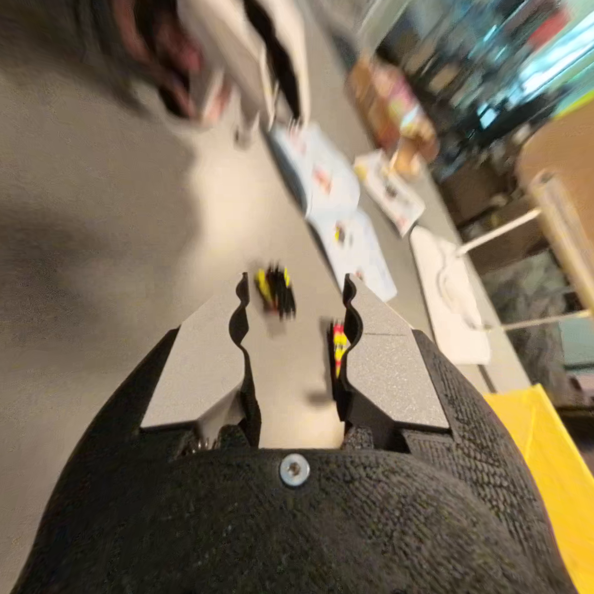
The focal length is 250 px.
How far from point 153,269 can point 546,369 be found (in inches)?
149.79

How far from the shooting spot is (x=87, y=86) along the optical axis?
0.20 metres

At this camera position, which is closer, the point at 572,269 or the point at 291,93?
the point at 291,93

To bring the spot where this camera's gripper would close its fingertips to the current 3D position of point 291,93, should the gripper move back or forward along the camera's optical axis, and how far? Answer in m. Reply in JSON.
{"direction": "back", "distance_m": 0.026}

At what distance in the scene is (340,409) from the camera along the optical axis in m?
0.23

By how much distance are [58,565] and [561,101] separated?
6.15 meters

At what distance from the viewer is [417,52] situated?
287.4cm

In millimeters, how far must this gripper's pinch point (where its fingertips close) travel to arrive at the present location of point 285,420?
127

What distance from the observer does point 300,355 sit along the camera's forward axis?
0.23 metres

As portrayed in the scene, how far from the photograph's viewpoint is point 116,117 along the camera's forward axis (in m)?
0.21

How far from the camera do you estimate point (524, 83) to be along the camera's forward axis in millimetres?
3728

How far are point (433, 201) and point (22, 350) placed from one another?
640 millimetres

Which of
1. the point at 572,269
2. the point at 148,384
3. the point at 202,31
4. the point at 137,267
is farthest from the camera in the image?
the point at 572,269

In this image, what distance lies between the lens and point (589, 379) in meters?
2.89

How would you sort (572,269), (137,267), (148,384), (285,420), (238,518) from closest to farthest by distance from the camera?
(238,518)
(148,384)
(137,267)
(285,420)
(572,269)

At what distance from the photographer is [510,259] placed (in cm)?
223.4

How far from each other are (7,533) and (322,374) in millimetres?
204

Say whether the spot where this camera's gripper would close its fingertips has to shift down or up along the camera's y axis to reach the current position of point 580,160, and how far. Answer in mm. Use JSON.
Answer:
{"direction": "up", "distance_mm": 153}

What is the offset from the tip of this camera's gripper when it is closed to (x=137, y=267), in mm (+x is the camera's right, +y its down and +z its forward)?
(-116, -8, 28)

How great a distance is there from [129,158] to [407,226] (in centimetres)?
38.8

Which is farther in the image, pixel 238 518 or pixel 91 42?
pixel 91 42

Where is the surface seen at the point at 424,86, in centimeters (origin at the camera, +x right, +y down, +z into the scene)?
(171.8, -282.3, 334.7)

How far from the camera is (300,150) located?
30.5 centimetres

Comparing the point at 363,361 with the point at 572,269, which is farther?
the point at 572,269

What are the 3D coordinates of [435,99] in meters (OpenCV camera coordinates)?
(1.982, -2.822, 3.560)

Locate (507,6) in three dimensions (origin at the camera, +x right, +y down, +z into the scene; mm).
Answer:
(2369, -3266, 2800)

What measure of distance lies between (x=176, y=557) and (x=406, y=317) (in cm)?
35.1
